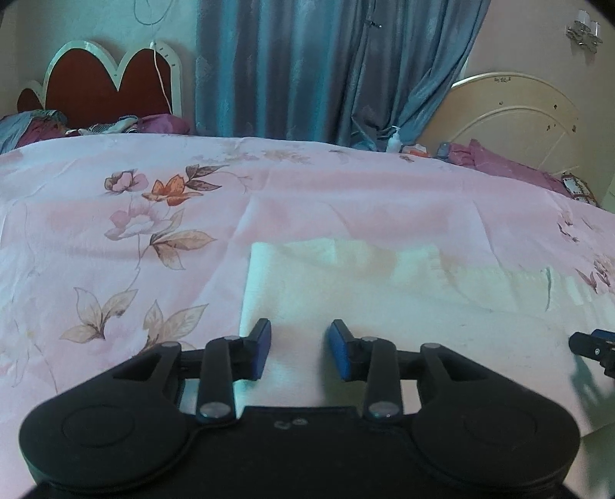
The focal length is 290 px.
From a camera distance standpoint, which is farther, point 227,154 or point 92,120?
point 92,120

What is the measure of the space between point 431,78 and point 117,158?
4.585 ft

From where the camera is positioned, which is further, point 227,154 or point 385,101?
point 385,101

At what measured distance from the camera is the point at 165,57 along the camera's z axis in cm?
103.5

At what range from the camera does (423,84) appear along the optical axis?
1107mm

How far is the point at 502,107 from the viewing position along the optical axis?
1111 mm

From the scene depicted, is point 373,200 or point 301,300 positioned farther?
point 373,200

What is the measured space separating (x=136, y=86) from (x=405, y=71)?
1370mm

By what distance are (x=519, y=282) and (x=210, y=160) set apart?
13.31 inches

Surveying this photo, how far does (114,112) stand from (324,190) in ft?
5.195

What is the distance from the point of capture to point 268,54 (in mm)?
1049

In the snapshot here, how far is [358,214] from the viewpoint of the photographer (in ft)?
0.802

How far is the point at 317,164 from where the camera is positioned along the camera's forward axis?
11.96 inches

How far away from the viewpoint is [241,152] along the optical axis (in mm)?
316

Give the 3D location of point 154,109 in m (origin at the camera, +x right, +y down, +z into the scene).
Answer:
(-0.772, -0.799, 1.208)

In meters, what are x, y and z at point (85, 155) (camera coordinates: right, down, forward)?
(-0.297, -0.146, 0.292)

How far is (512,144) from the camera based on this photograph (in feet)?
4.073

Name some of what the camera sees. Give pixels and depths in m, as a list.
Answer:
- red scalloped headboard [104,85]: 1.068 m
- small bottle [394,140]: 1.203 m
- cream round headboard [511,119]: 1.143 m
- pale cream cloth [384,303]: 0.178 m
- pink floral bedsheet [115,230]: 0.199 m
